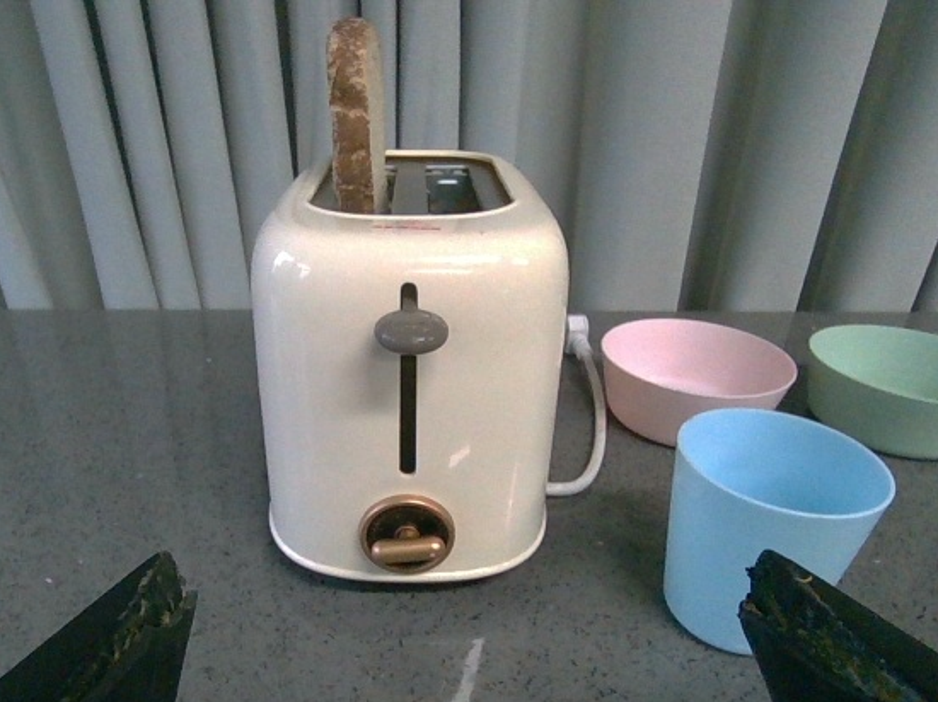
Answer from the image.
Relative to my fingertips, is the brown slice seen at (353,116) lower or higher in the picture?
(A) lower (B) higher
B

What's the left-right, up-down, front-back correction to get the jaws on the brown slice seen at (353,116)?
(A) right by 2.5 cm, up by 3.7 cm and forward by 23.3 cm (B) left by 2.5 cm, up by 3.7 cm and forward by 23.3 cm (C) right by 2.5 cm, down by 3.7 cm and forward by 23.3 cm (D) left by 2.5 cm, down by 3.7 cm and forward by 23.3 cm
B

